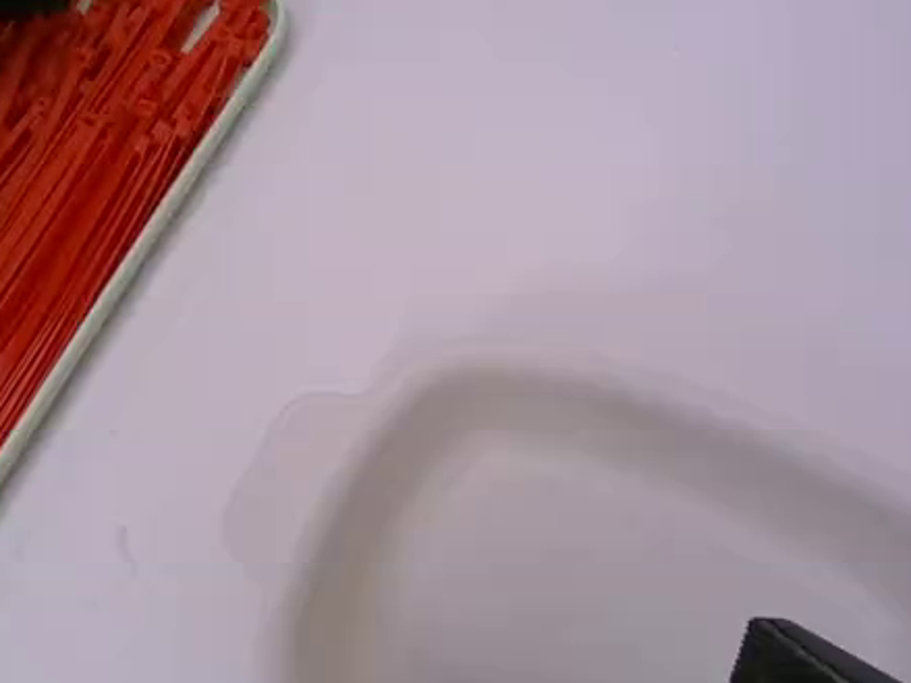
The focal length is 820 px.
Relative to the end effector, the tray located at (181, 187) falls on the left.
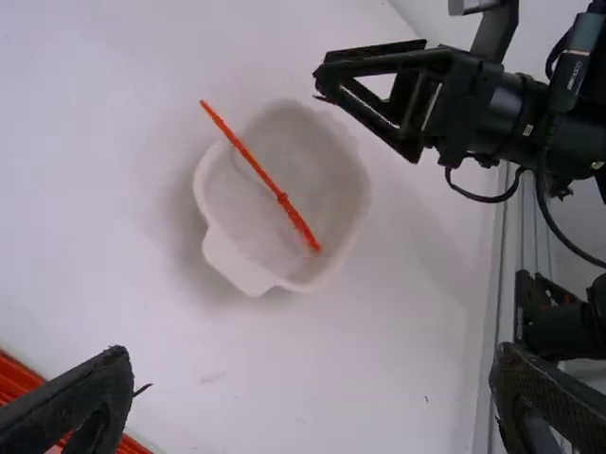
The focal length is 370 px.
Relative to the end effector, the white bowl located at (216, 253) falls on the left.
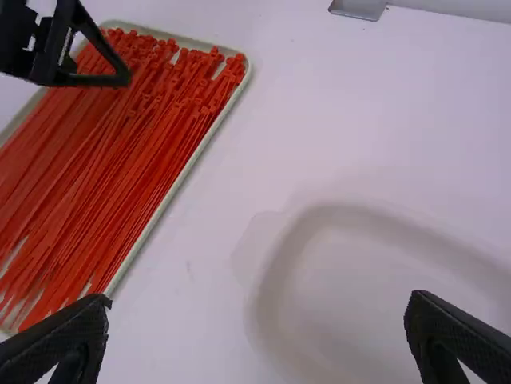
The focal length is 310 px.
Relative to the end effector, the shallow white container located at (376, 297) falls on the right.
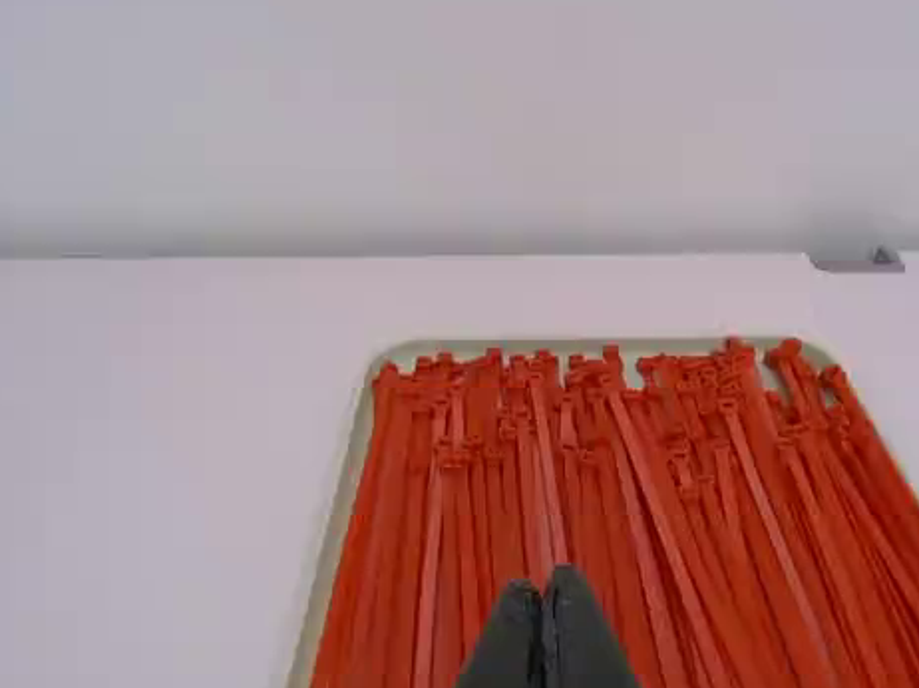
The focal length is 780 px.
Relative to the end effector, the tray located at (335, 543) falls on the left.
